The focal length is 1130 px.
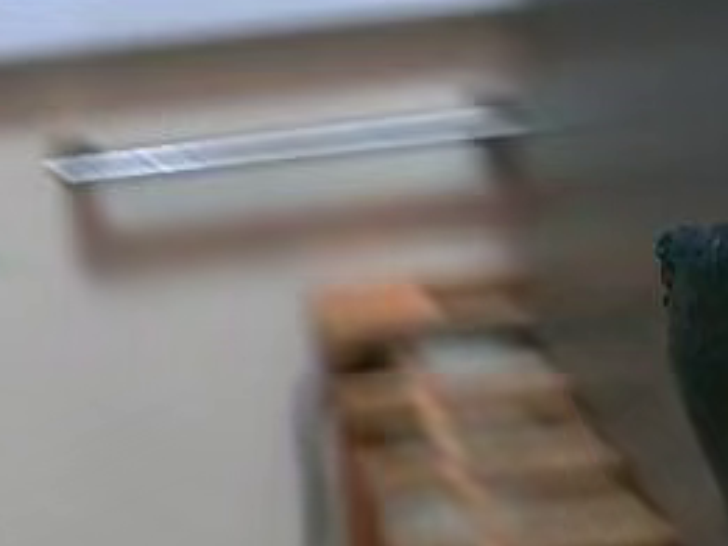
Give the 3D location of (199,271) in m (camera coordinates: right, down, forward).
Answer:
(-0.072, -0.001, 0.494)

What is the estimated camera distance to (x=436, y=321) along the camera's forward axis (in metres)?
0.489

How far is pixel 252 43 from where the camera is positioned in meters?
0.449

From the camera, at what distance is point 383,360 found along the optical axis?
481mm

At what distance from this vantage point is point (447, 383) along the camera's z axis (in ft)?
1.526

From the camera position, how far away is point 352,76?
1.513ft

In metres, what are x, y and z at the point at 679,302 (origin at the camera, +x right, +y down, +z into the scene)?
(0.027, 0.002, 0.104)

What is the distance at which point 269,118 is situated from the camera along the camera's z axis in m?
0.465

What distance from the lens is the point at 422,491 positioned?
40.6 centimetres

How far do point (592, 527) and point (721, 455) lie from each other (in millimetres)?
295

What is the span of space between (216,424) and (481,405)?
14.0 centimetres

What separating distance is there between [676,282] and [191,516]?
1.568 ft

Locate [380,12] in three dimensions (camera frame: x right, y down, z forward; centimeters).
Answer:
(0.7, -10.3, 44.4)

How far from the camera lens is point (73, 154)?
0.459 m

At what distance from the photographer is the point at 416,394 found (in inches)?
18.07
